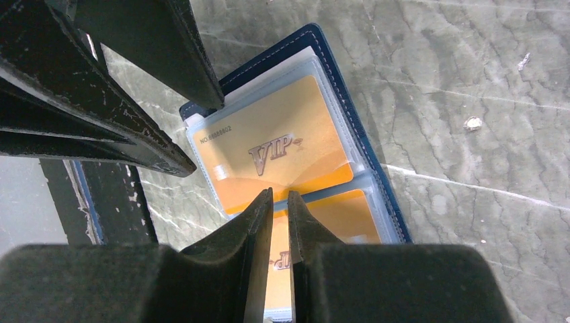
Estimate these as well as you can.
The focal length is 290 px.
the tan-orange credit card at (271, 147) along-axis offset from the gripper tips (inches): 0.8
